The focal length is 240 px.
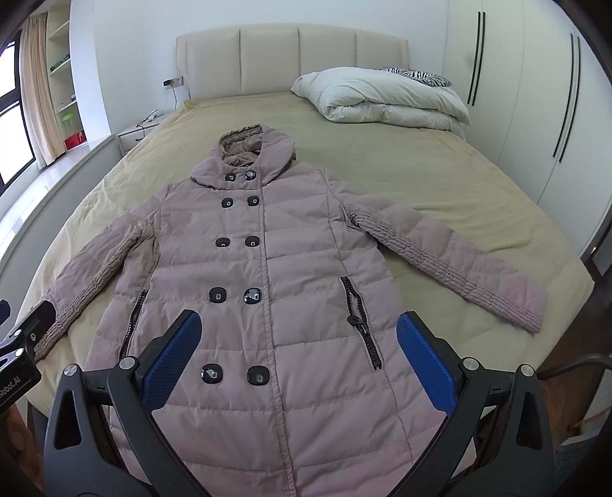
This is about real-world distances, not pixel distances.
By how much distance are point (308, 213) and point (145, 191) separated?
49.6cm

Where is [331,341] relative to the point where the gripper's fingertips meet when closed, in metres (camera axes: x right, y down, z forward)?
(0.037, 0.085, 0.160)

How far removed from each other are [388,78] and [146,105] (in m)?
2.065

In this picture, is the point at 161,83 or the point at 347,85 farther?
the point at 161,83

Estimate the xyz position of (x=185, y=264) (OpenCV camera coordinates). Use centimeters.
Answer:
(-20.1, 2.9, 37.6)

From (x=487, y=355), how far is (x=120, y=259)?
68.0 centimetres

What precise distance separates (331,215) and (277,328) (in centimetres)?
26.5

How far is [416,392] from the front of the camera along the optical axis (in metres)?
0.232

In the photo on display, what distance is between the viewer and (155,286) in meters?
0.336

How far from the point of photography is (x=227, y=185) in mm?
540

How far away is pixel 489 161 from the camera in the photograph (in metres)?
0.903

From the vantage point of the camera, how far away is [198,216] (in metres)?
0.470

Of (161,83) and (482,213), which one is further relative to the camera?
(161,83)

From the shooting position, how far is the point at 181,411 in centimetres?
20.6

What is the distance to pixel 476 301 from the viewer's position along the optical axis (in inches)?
13.49

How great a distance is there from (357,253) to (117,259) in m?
0.456

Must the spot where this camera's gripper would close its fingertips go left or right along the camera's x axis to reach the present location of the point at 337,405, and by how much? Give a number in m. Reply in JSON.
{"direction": "right", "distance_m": 0.040}

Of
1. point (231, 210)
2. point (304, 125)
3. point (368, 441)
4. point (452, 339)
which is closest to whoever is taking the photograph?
point (368, 441)

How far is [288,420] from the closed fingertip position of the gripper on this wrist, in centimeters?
18.0

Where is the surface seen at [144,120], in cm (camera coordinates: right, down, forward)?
(-147.8, -120.0, 163.8)

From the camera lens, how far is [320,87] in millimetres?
1063

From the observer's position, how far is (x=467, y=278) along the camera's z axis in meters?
0.361

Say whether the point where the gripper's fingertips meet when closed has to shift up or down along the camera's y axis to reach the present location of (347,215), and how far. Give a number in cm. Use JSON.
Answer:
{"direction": "up", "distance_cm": 10.2}

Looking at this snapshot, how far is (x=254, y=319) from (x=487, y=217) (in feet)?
2.217

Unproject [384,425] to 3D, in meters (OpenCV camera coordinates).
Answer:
(0.095, 0.206, 0.206)

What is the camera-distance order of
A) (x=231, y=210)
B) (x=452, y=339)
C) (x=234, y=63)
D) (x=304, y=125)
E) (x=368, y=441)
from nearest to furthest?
1. (x=368, y=441)
2. (x=452, y=339)
3. (x=231, y=210)
4. (x=304, y=125)
5. (x=234, y=63)

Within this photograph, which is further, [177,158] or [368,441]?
[177,158]
